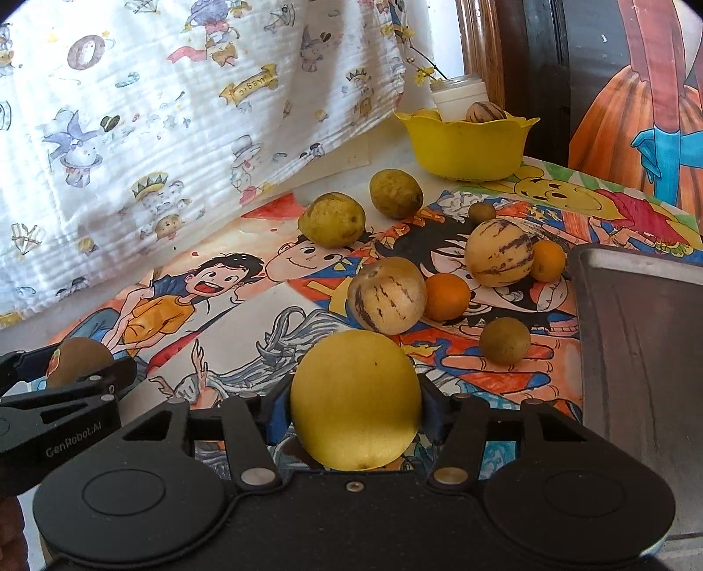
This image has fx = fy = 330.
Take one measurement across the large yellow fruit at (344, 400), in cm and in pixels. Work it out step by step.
Physical size ≈ 4.4 cm
Opposite edges: (290, 403), (420, 396)
Size in the image = √((420 − 290)² + (403 − 396)²) = 130 px
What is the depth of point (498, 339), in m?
0.165
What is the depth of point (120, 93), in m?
0.178
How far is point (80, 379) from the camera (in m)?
0.121
